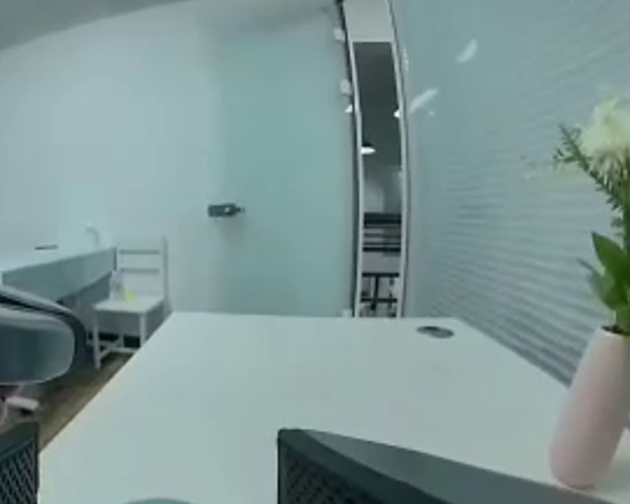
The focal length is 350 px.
In camera coordinates, the surface at [318, 43] has a depth of 2.13 m.
In camera coordinates, the surface at [204, 374] has a depth of 0.45 m.
Along the camera's viewing axis, the surface at [346, 94] is 2.18 m out.
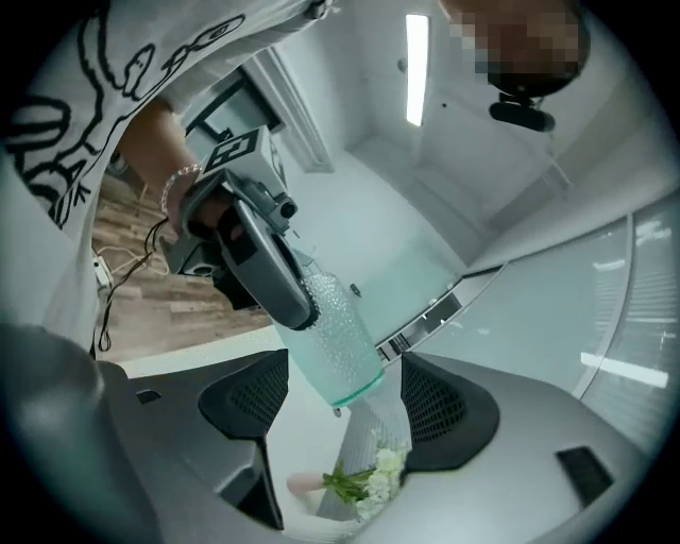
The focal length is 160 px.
In camera coordinates, the surface at [404, 233] has a depth of 2.21 m.
In camera coordinates, the surface at [414, 294] has a depth of 2.05 m.
Along the camera's viewing axis, the surface at [359, 132] is 2.49 m out.
